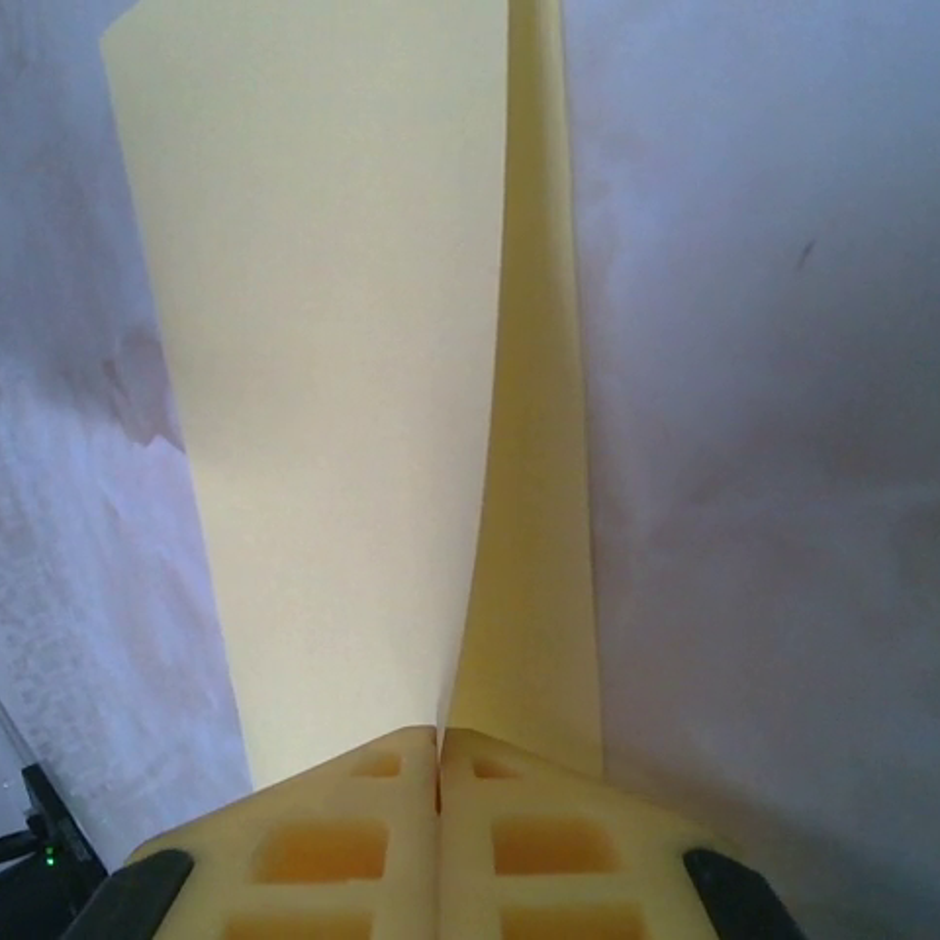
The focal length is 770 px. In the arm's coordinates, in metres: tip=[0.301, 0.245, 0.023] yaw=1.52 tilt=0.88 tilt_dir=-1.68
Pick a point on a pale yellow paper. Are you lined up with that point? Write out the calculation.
Pale yellow paper: pixel (314, 145)
Going straight down, the gripper lands at: (504, 725)
Offset right in the image ≈ -0.037 m
Offset up in the image ≈ 0.070 m
Image right, in the arm's axes = (cos(yaw), sin(yaw)) = (cos(1.52), sin(1.52)) = (0.051, 0.999)
Image up, in the arm's axes = (-sin(yaw), cos(yaw)) = (-0.999, 0.051)
Move = offset right × image right + offset up × image up = -0.037 × (0.051, 0.999) + 0.070 × (-0.999, 0.051) = (-0.072, -0.033) m
Goal = tip + move = (0.301, 0.245) + (-0.072, -0.033) = (0.229, 0.212) m
Distance to move = √((-0.072)² + (-0.033)²) = 0.079 m
Lined up (within 0.02 m)? 0.079 ≥ 0.02, so no
